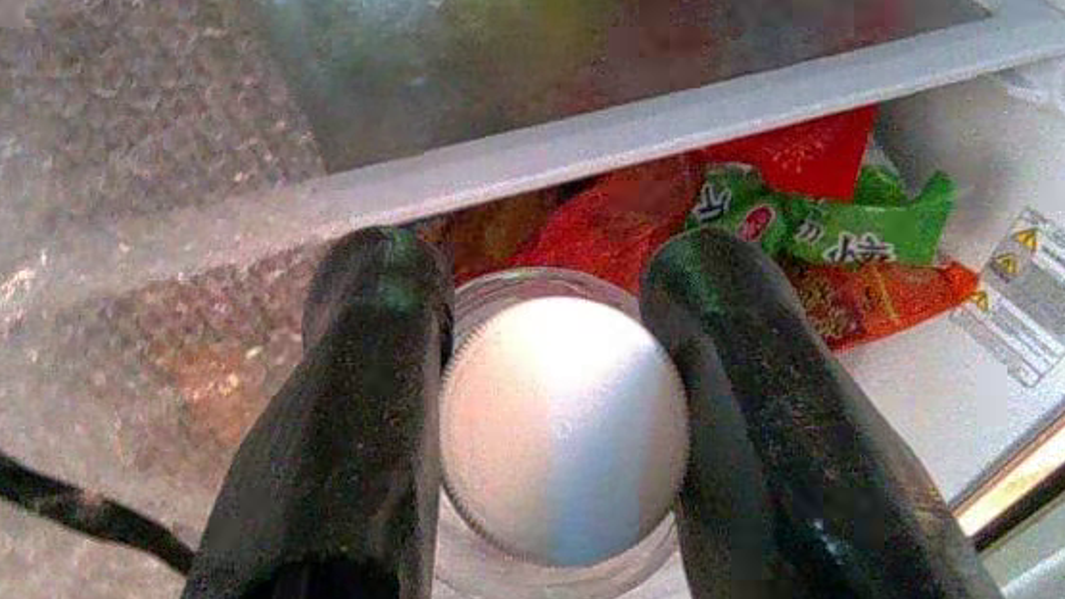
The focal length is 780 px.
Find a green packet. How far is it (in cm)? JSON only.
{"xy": [879, 227], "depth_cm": 45.7}
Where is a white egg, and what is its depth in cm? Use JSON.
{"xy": [565, 438], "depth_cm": 7.6}
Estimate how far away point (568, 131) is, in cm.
36.7
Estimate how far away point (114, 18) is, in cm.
18.1
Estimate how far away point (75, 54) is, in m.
0.18
